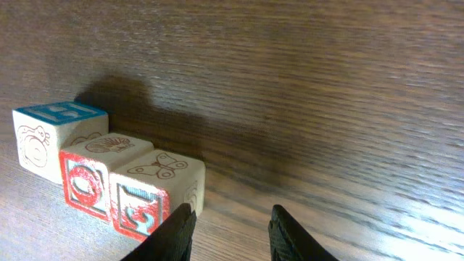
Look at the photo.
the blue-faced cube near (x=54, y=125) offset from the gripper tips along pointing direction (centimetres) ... 2.3
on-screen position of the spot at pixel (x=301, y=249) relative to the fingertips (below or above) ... below
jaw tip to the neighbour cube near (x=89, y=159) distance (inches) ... 2.5
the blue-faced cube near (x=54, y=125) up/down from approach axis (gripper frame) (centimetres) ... up: 2.9
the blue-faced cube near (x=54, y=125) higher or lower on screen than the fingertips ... higher
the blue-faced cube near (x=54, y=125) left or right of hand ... left
